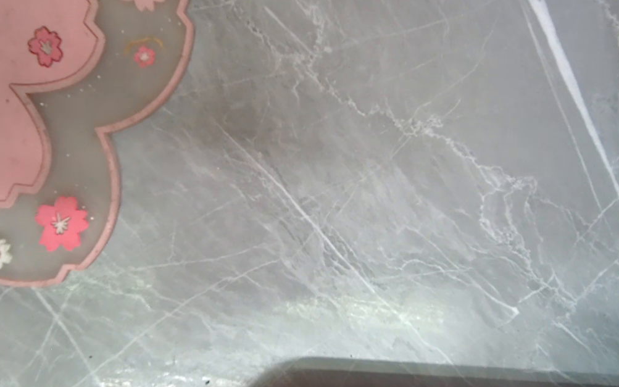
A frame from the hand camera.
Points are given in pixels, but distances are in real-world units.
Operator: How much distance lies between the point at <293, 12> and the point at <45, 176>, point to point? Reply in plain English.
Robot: The Euclidean distance from the point at <293, 12> to the point at <45, 176> measures 101mm.
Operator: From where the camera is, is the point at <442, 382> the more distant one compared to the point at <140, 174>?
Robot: yes
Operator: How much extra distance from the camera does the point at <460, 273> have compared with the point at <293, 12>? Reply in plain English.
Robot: From the viewpoint, the point at <460, 273> is farther than the point at <293, 12> by approximately 26mm.
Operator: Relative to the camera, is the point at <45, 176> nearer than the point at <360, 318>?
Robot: yes
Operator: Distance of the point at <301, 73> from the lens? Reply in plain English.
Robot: In this image, the depth of the point at <301, 73> is roughly 152mm.
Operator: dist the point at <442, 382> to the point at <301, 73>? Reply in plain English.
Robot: The distance separating the point at <442, 382> and the point at <301, 73> is roughly 137mm.
